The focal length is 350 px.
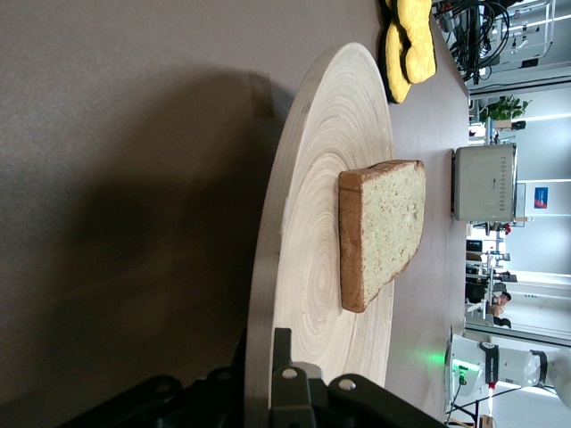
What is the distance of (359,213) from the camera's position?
0.25 m

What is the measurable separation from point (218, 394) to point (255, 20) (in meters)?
0.21

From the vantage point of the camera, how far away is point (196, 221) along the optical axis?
0.582ft

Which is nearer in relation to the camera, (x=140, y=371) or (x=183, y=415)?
(x=183, y=415)

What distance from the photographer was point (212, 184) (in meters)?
0.19

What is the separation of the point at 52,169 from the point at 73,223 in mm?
20

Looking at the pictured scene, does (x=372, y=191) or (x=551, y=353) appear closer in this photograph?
(x=372, y=191)

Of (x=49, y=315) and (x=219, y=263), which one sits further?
(x=219, y=263)

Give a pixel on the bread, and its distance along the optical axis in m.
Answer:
(383, 229), 0.286 m

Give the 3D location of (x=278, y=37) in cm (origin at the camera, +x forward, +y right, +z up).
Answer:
(24.0, -0.7, 12.6)

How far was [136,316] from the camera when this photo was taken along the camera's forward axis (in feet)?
0.49

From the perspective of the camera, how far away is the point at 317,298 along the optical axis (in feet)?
0.77

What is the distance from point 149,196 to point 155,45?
0.07 meters

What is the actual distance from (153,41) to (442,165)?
3.082ft

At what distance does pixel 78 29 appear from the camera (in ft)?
0.41

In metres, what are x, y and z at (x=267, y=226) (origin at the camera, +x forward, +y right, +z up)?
(0.114, -0.007, -0.003)

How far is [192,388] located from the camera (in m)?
0.11

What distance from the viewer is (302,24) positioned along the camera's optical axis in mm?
269
